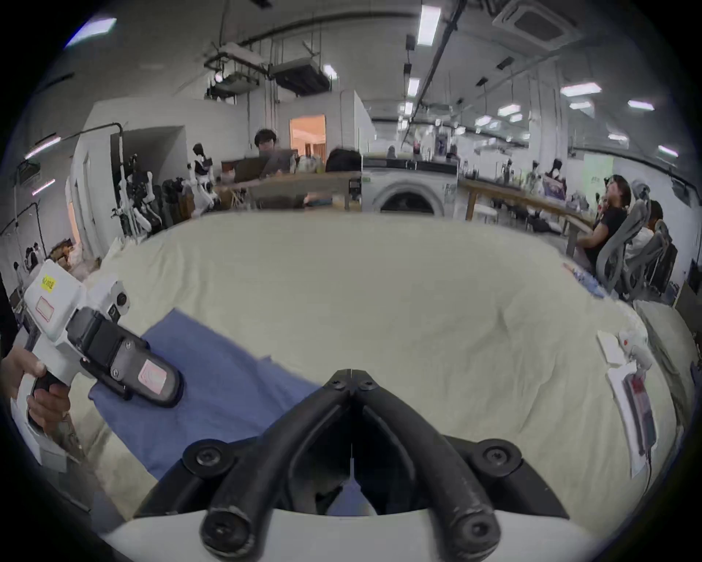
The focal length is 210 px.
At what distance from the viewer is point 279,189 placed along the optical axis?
4.223 feet

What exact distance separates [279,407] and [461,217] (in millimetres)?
1395

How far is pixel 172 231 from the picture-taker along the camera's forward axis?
2.742 feet

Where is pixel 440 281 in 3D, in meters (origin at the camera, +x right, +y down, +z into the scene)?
(0.175, 0.001, 0.381)

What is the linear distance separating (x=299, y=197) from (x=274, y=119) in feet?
16.982

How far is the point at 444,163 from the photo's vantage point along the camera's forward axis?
1.027 metres

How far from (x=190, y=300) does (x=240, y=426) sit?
0.281 metres

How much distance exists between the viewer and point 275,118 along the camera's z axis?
182.83 inches

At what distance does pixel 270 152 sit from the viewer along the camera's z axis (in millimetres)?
1310

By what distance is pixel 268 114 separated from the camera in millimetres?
4334

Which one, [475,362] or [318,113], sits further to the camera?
[318,113]

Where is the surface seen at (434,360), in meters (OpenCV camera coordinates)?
(0.101, 0.095, 0.226)

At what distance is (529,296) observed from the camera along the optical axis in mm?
327

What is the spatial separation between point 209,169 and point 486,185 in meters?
4.040

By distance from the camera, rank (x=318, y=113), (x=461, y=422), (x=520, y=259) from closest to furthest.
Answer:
(x=461, y=422)
(x=520, y=259)
(x=318, y=113)

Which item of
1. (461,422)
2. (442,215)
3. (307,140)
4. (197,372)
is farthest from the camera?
(307,140)

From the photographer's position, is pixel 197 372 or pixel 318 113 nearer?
pixel 197 372

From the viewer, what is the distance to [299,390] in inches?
7.45

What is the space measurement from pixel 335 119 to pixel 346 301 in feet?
21.051

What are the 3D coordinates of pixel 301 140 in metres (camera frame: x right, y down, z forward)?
(-1.510, -4.274, 5.279)

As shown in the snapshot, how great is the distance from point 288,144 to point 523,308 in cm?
679.6

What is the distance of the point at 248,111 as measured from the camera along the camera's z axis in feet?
13.601

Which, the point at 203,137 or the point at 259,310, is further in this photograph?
the point at 203,137
